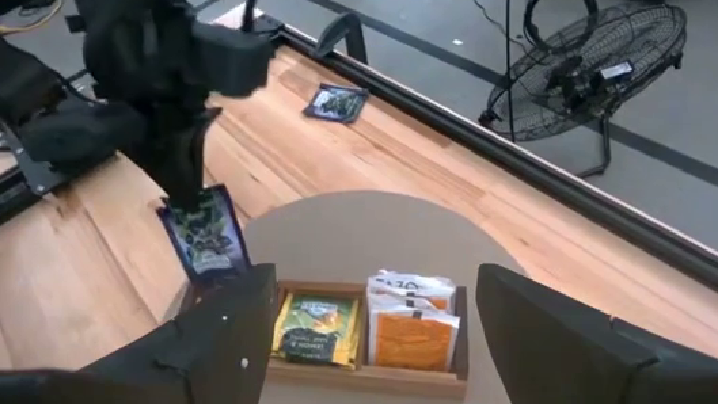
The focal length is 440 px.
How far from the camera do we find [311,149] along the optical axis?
56.3cm

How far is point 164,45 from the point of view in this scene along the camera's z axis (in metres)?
0.258

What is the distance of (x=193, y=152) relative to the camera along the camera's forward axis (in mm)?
309

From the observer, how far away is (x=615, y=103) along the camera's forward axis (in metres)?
1.313

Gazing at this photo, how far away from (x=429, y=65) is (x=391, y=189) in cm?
163.8

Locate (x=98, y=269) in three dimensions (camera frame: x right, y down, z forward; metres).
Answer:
(-0.301, 0.077, 0.491)

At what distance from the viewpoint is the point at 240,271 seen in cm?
34.3

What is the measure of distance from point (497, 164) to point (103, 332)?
18.20 inches

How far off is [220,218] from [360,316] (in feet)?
0.459

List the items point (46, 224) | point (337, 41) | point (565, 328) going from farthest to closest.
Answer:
point (337, 41) → point (46, 224) → point (565, 328)

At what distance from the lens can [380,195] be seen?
50.1 cm

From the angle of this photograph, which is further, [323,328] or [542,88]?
[542,88]

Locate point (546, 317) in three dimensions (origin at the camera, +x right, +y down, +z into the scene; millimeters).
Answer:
(33, 21, 79)

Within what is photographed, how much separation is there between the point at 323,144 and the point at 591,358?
0.515 metres

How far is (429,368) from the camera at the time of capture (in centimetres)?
34.3

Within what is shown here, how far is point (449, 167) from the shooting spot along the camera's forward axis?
51.5 centimetres

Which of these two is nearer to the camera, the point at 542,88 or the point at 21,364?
the point at 21,364
